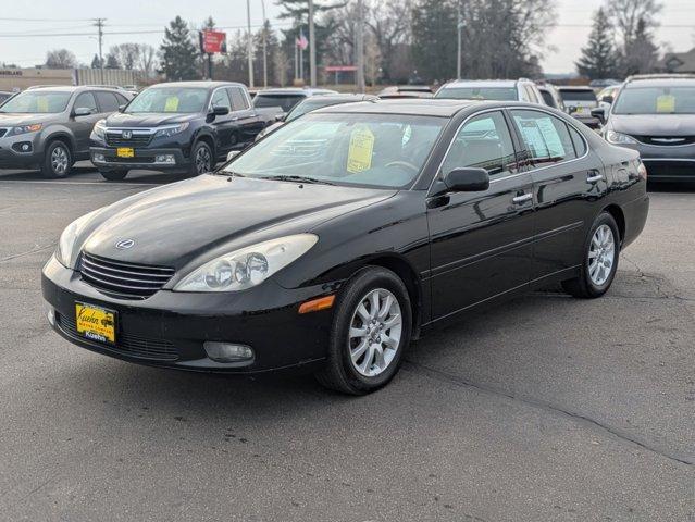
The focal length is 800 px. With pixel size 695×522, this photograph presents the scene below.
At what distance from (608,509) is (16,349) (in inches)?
140

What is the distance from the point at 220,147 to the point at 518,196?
10021mm

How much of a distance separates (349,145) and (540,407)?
6.64ft

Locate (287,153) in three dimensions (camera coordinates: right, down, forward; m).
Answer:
(-0.40, -0.72, 5.34)

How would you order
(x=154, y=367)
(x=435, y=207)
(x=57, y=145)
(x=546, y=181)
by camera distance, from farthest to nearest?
1. (x=57, y=145)
2. (x=546, y=181)
3. (x=435, y=207)
4. (x=154, y=367)

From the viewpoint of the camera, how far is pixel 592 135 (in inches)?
244

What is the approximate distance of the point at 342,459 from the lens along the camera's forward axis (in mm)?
3473

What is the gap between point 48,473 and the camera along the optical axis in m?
3.33

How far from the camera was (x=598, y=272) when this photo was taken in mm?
6164

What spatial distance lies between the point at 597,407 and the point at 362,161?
6.50 ft

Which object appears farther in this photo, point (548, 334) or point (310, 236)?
point (548, 334)

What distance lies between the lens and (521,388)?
4309mm

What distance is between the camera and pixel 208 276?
147 inches

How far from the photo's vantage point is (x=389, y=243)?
4195 millimetres

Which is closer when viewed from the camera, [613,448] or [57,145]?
[613,448]

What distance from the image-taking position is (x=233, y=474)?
3332 millimetres

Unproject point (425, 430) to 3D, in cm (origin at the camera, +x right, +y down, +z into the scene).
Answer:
(37, 80, 378)

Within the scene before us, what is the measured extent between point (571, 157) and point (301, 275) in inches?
115

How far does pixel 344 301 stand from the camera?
12.9 feet

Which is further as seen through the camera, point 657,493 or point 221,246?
point 221,246

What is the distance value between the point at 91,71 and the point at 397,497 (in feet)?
213

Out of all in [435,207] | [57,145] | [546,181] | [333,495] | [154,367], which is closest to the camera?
[333,495]

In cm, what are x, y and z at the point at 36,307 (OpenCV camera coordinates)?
(-228, 34, 584)
